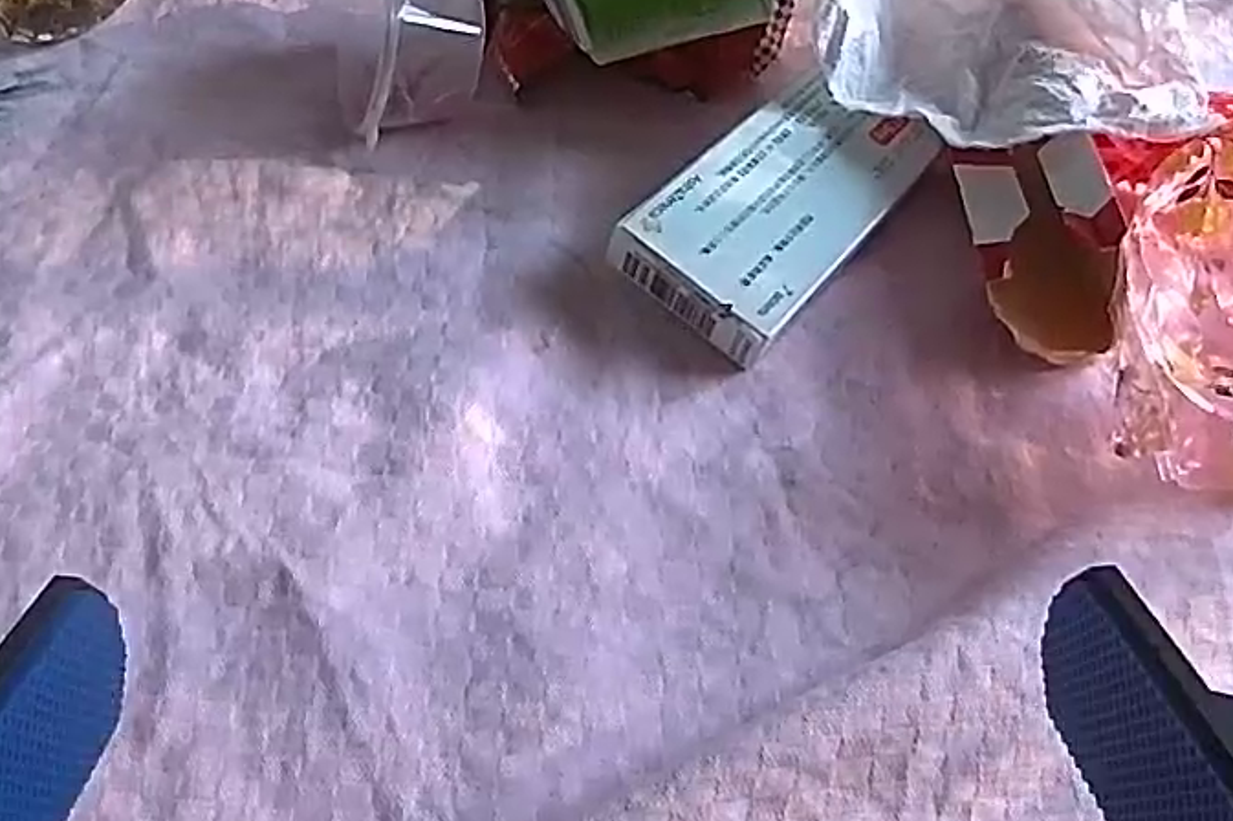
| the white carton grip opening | 4.6 cm |
